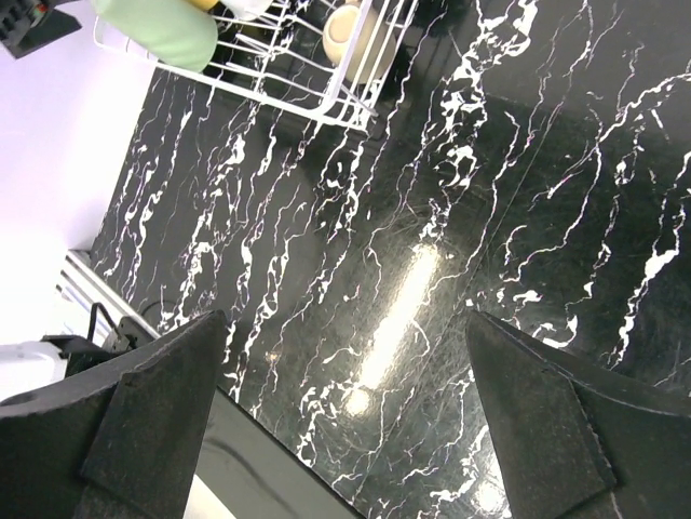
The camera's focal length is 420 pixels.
The point at (68, 271) is more remote from the camera than the point at (267, 349) by 22.7cm.
The camera depth at the point at (492, 455) is 38.9cm.
Between the point at (542, 383) and the point at (53, 31), the one closer to the camera is the point at (542, 383).
